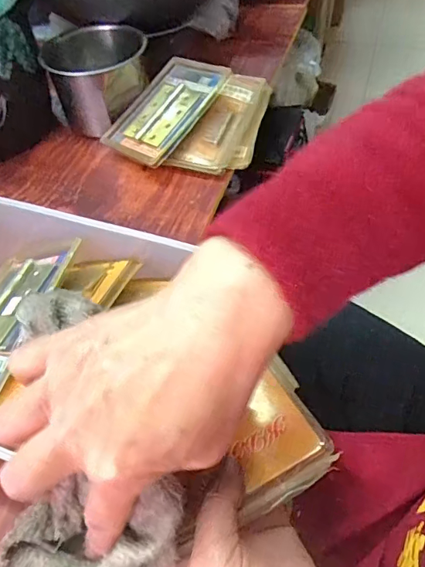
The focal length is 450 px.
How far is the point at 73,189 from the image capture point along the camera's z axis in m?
0.63

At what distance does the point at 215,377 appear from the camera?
184 mm

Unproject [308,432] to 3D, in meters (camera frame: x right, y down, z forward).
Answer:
(0.055, 0.086, 0.260)

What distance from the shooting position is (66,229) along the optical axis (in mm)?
456

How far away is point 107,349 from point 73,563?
11.8 centimetres

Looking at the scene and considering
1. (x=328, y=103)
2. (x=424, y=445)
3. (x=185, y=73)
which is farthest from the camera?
(x=328, y=103)

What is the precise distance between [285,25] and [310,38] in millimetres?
148

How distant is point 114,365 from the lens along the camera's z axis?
193 millimetres

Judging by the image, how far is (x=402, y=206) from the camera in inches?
8.10

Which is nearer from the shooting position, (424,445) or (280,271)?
(280,271)

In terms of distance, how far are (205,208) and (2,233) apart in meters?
0.24

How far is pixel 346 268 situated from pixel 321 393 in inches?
12.98

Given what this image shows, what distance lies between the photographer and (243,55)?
0.85 metres

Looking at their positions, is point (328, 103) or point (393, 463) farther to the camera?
point (328, 103)

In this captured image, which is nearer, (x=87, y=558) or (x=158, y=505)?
(x=158, y=505)

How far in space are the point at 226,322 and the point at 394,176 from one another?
0.10 metres

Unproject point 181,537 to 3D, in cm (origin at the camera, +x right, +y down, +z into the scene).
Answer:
(-1.6, 13.0, 23.3)

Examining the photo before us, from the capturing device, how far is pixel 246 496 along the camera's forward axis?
0.793 feet

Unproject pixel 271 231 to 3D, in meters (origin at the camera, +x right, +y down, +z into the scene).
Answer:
(0.025, -0.022, 0.189)

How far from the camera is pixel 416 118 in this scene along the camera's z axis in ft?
0.73

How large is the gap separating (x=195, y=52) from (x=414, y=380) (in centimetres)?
66.4

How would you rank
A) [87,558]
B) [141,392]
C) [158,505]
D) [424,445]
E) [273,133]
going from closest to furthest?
[141,392] → [158,505] → [87,558] → [424,445] → [273,133]

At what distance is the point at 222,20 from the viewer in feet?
2.68
